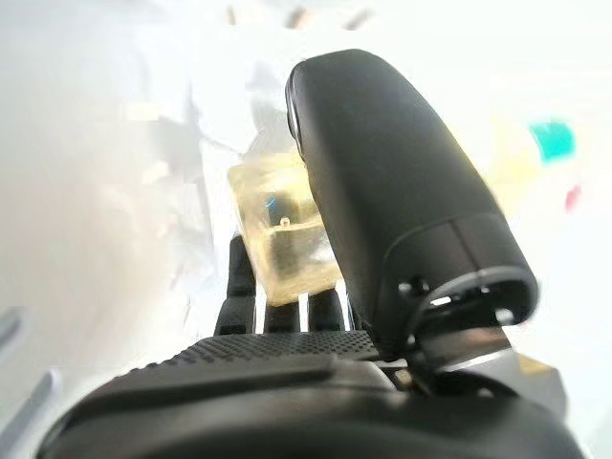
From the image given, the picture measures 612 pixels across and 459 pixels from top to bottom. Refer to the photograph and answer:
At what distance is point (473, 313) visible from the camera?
53 mm

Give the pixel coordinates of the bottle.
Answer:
(284, 239)

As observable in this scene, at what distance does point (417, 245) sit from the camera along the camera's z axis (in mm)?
48
